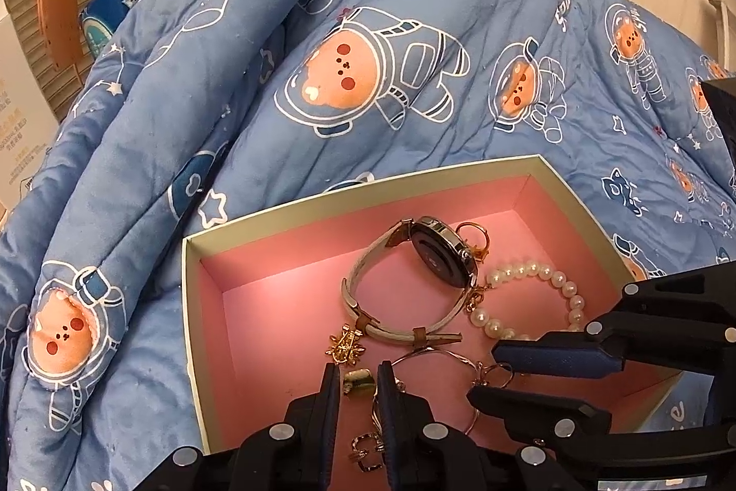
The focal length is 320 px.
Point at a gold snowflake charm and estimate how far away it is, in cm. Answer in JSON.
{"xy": [344, 350], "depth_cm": 14.5}
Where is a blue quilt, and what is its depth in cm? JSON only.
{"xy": [275, 71], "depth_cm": 17.2}
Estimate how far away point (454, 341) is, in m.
0.14
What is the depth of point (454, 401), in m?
0.14
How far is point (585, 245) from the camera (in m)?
0.14
